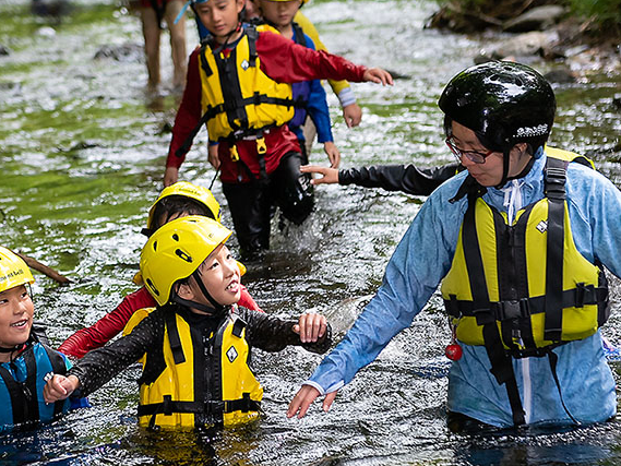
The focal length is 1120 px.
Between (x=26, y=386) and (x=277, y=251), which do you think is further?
(x=277, y=251)

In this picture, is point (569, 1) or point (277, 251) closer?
point (277, 251)

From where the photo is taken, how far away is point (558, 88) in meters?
12.1

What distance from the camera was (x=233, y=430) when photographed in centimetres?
478

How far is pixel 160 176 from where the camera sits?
9.94 meters

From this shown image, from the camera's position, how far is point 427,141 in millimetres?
10291

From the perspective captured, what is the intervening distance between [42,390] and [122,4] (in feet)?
60.0

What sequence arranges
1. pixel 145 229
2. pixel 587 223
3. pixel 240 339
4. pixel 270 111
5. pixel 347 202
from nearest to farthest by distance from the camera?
pixel 587 223 → pixel 240 339 → pixel 145 229 → pixel 270 111 → pixel 347 202

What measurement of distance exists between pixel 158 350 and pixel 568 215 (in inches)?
72.8

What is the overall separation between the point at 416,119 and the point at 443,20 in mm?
5994

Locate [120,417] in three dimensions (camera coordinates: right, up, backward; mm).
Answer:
(-912, -886, -5345)

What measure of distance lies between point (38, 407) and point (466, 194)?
2.28 meters

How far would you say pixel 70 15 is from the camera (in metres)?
21.5

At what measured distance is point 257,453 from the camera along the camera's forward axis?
15.2 ft

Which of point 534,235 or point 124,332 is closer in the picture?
point 534,235

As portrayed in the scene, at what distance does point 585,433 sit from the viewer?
4.19 metres

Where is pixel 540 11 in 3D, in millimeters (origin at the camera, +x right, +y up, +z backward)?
(3222, 3103, -15718)

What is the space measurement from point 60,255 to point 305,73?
2410 millimetres

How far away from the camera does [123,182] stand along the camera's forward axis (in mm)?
9867

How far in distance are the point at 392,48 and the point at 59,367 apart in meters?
11.2

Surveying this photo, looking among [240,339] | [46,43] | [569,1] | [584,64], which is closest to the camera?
[240,339]

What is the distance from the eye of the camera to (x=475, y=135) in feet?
12.6

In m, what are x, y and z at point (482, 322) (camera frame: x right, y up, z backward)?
(0.61, -0.32, -3.98)
